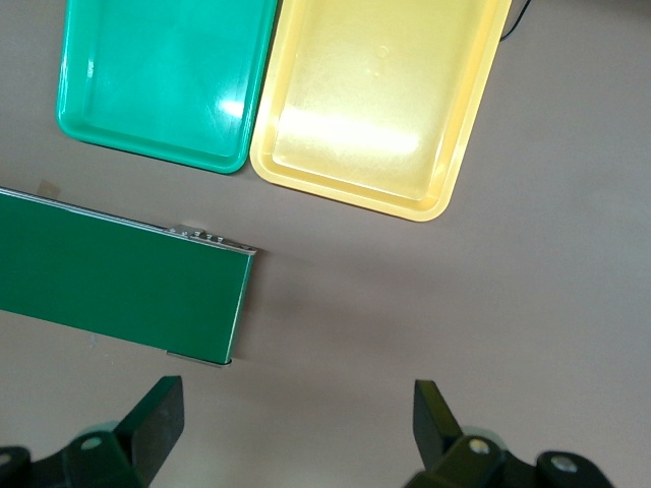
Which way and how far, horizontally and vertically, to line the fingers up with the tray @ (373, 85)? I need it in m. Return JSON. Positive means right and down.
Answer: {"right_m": 0.074, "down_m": -0.226}
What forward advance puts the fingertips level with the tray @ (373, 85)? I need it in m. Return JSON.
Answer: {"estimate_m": 0.375}
